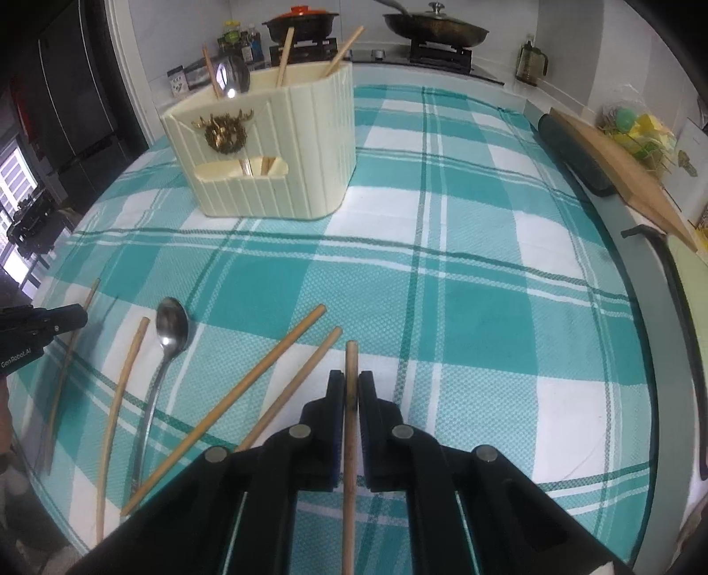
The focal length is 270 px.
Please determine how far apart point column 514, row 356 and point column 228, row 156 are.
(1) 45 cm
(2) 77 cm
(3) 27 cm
(3) 27 cm
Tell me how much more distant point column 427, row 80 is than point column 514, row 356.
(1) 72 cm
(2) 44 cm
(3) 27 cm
(3) 27 cm
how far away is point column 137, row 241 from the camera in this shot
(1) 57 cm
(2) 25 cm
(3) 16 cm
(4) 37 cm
(2) 25 cm
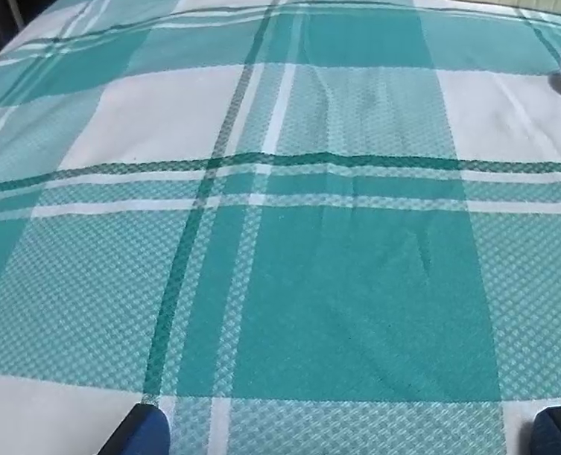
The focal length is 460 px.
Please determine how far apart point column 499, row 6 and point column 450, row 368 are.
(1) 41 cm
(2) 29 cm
(2) 29 cm
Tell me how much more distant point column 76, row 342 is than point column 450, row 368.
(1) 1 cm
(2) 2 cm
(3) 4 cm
(2) 2 cm
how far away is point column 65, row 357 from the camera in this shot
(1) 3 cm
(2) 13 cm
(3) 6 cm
(2) 13 cm
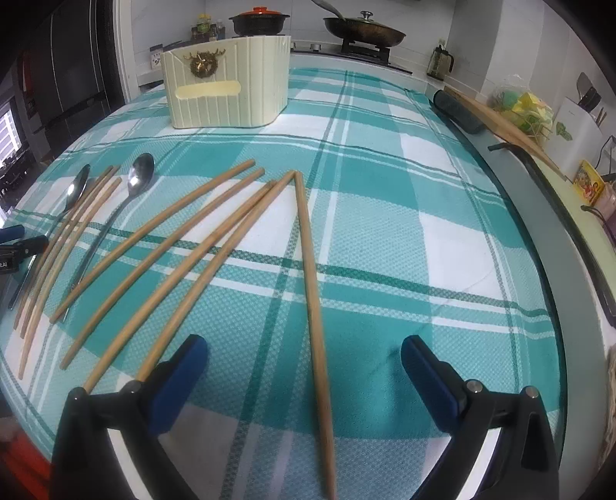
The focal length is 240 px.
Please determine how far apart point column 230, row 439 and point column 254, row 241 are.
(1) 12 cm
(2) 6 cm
(1) 12 cm
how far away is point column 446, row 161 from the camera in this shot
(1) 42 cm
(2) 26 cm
(2) 26 cm
